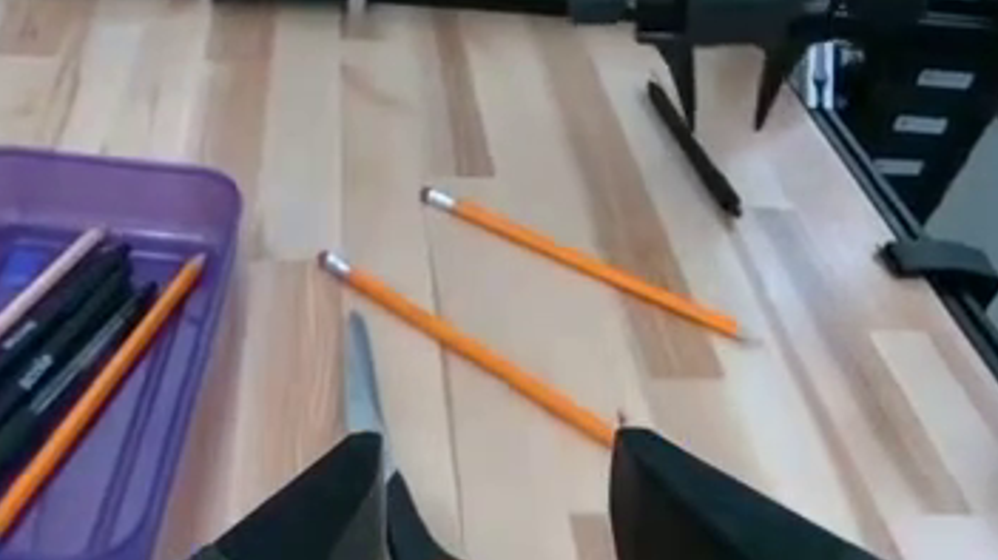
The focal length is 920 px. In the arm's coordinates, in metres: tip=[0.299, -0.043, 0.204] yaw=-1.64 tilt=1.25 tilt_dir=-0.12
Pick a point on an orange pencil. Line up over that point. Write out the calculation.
Orange pencil: pixel (464, 208)
Where the gripper would land: below the image
Offset right in the image ≈ 0.034 m
Offset up in the image ≈ 0.349 m
Image right, in the arm's axes = (cos(yaw), sin(yaw)) = (cos(-1.64), sin(-1.64)) = (-0.069, -0.998)
Image up, in the arm's axes = (-sin(yaw), cos(yaw)) = (0.998, -0.069)
Move = offset right × image right + offset up × image up = 0.034 × (-0.069, -0.998) + 0.349 × (0.998, -0.069) = (0.346, -0.058) m
Target = tip + move = (0.299, -0.043) + (0.346, -0.058) = (0.645, -0.101) m
Distance to move = √(0.346² + (-0.058)²) = 0.351 m
Lined up to begin with (within 0.02 m)? 0.351 ≥ 0.02, so no
